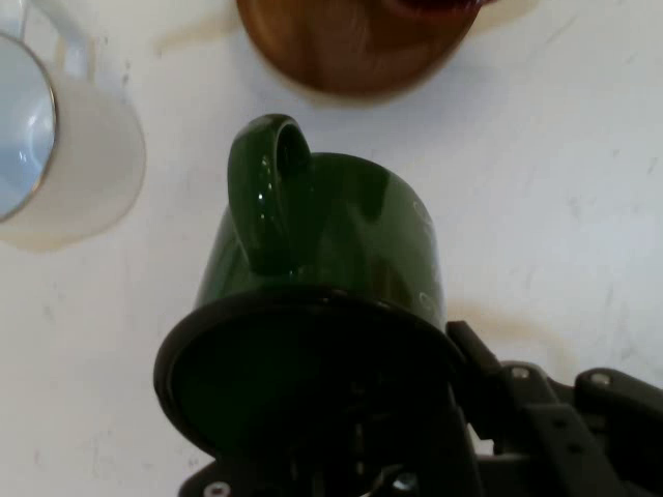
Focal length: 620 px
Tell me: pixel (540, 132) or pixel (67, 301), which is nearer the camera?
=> Pixel (540, 132).
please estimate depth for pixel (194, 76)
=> 40.8 cm.
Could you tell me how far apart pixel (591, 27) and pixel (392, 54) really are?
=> 11.1 cm.
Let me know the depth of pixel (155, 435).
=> 40.1 cm.
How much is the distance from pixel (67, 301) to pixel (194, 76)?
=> 17.1 cm.
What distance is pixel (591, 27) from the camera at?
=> 35.5 cm.
